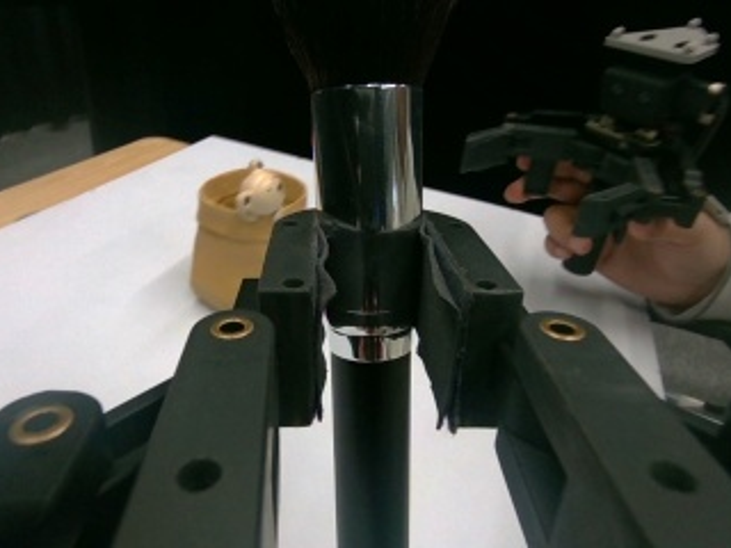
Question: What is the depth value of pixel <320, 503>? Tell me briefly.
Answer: 0.228 metres, roughly.

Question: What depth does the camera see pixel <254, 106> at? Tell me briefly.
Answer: About 1.059 metres.

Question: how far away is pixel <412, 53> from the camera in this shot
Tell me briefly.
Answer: Somewhere near 0.081 metres.

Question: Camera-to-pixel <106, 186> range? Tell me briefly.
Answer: Maybe 0.472 metres.

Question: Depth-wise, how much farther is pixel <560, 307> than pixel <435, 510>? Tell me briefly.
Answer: Roughly 0.166 metres farther from the camera.

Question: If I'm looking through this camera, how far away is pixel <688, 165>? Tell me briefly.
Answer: Close to 0.302 metres.

